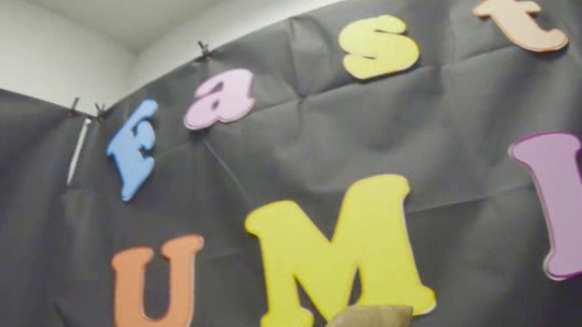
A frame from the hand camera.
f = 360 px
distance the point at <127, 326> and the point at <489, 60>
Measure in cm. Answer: 117.1 cm.
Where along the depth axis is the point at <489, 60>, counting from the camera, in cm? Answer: 75.0 cm.
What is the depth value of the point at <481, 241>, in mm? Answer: 555 mm.
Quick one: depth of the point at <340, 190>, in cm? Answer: 73.0 cm.
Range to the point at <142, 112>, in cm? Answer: 125.4 cm.
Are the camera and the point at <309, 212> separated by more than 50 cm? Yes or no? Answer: Yes.
